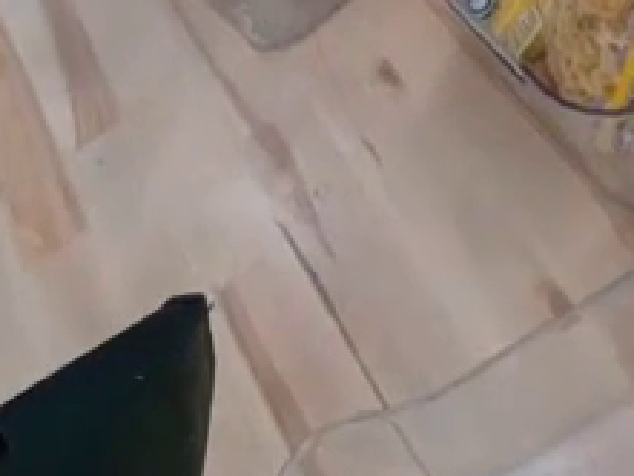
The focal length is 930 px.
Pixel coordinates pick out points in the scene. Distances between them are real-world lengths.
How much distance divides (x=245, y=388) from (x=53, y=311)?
12.4 centimetres

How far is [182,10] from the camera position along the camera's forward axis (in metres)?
0.53

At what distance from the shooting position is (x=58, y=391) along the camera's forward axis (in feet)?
0.27

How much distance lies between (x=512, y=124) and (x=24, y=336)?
264 mm

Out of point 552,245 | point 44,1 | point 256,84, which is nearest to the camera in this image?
point 552,245

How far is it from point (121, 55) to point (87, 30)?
0.04 m

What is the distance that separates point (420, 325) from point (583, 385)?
0.07m

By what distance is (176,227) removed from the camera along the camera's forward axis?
47.1 cm

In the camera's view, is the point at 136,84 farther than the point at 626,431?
Yes

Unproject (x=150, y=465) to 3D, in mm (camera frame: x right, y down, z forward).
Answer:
(-15, 21, 88)

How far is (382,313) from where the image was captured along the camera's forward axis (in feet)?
1.32

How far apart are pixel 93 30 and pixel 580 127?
0.30 meters

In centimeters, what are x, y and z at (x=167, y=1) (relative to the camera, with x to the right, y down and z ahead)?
(-8.5, -13.7, 53.8)

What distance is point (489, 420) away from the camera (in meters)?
0.37

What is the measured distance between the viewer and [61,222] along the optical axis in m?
0.51

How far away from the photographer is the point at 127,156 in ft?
1.65

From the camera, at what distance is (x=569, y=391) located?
0.36 metres

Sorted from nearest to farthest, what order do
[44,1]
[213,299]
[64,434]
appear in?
[64,434]
[213,299]
[44,1]

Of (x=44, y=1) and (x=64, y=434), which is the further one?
(x=44, y=1)

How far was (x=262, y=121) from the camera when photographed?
47.4 centimetres

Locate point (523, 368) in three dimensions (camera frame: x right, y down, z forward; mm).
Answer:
(82, 51, 368)

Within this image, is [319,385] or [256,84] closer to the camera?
[319,385]

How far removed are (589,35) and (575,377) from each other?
0.13 metres
